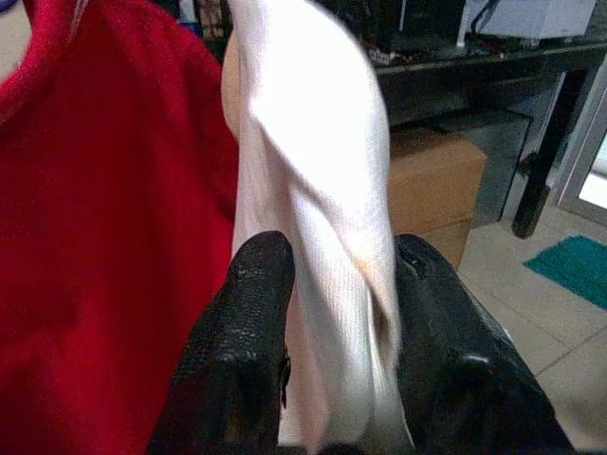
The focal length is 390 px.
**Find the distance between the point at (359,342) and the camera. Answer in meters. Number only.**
0.072

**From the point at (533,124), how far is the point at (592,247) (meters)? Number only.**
0.446

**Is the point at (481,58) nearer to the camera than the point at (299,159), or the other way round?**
point at (299,159)

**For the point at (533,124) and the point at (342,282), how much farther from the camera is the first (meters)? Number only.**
1.172

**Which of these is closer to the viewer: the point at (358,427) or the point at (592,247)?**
point at (358,427)

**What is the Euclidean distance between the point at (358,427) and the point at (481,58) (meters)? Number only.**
0.982

